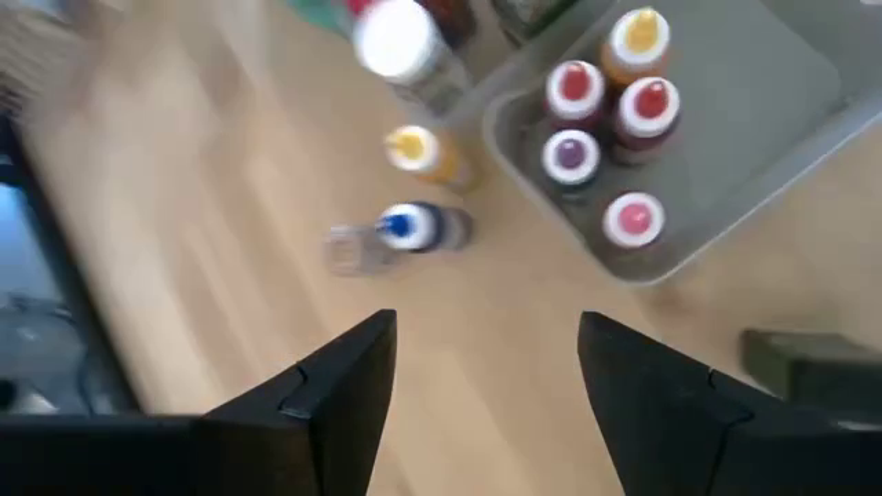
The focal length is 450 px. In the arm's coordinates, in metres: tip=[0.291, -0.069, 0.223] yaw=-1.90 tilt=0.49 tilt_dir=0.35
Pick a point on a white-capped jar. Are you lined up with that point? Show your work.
White-capped jar: pixel (397, 39)
Where the gripper would land: (560, 284)
Gap right in the image ≈ -0.078 m
Gap up in the image ≈ 0.142 m
Image right, in the arm's axes = (cos(yaw), sin(yaw)) = (cos(-1.90), sin(-1.90)) = (-0.323, -0.946)
Image up, in the arm's axes = (-sin(yaw), cos(yaw)) = (0.946, -0.323)
Move = gap right * image right + gap up * image up = -0.078 * (-0.323, -0.946) + 0.142 * (0.946, -0.323) = (0.160, 0.028) m
Goal = tip + move = (0.291, -0.069) + (0.160, 0.028) = (0.451, -0.041) m
Length of the move = sqrt(0.160^2 + 0.028^2) = 0.162 m
Lined up (within 0.02 m)? 0.162 >= 0.02, so no
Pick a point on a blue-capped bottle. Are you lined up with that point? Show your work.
Blue-capped bottle: pixel (412, 226)
Where the gripper would land: (560, 284)
Gap right in the image ≈ -0.075 m
Gap up in the image ≈ 0.038 m
Image right, in the arm's axes = (cos(yaw), sin(yaw)) = (cos(-1.90), sin(-1.90)) = (-0.323, -0.946)
Image up, in the arm's axes = (-sin(yaw), cos(yaw)) = (0.946, -0.323)
Move = gap right * image right + gap up * image up = -0.075 * (-0.323, -0.946) + 0.038 * (0.946, -0.323) = (0.060, 0.059) m
Goal = tip + move = (0.291, -0.069) + (0.060, 0.059) = (0.351, -0.010) m
Length of the move = sqrt(0.060^2 + 0.059^2) = 0.084 m
Lined up (within 0.02 m)? 0.084 >= 0.02, so no
